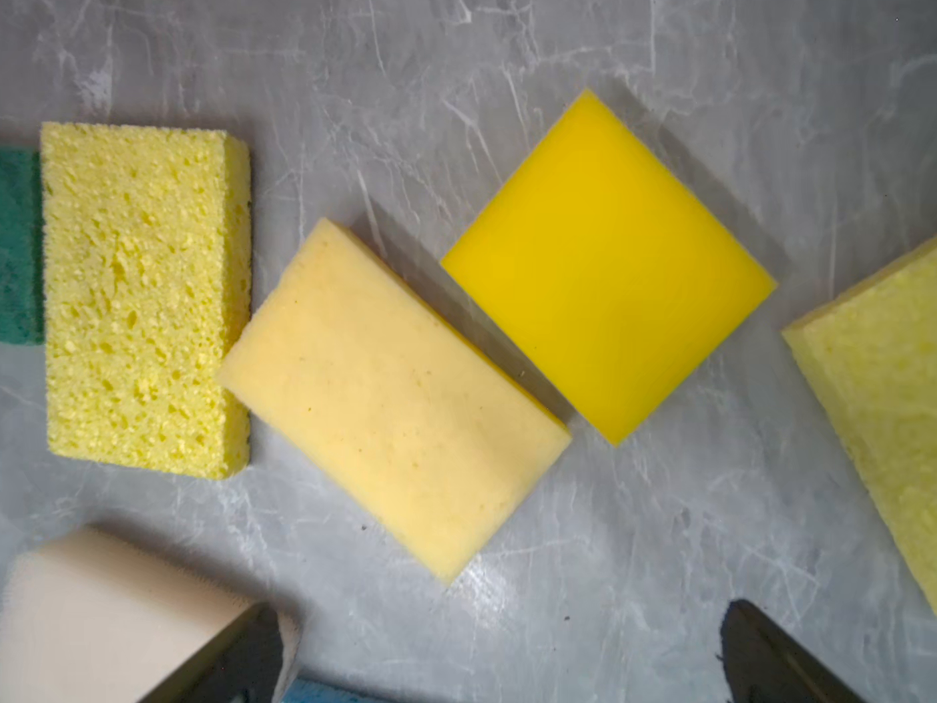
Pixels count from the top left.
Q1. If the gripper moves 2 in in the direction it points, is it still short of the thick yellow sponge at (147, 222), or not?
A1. Yep

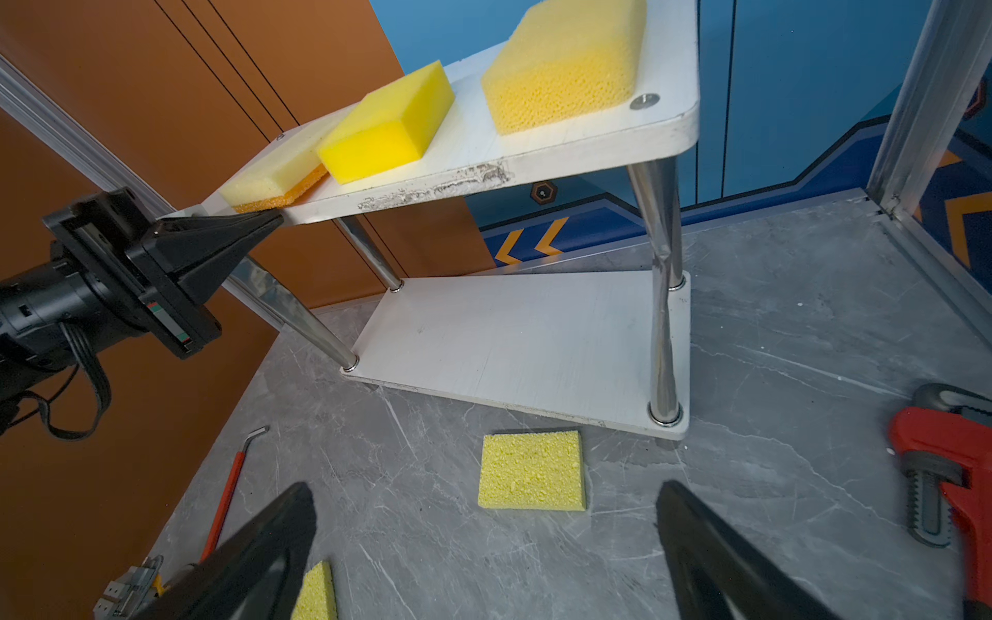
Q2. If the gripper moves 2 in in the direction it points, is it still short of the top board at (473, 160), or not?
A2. Yep

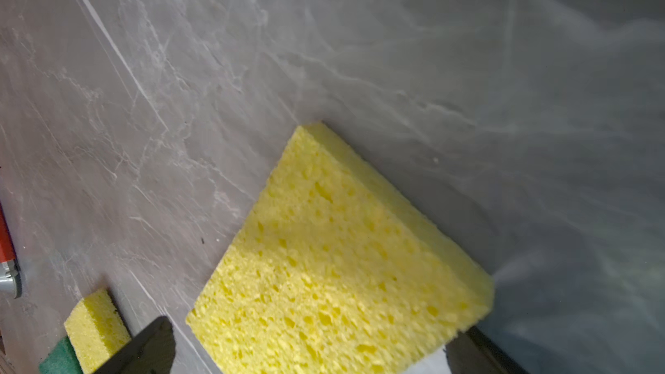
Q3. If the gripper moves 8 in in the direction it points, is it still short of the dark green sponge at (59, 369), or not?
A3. Nope

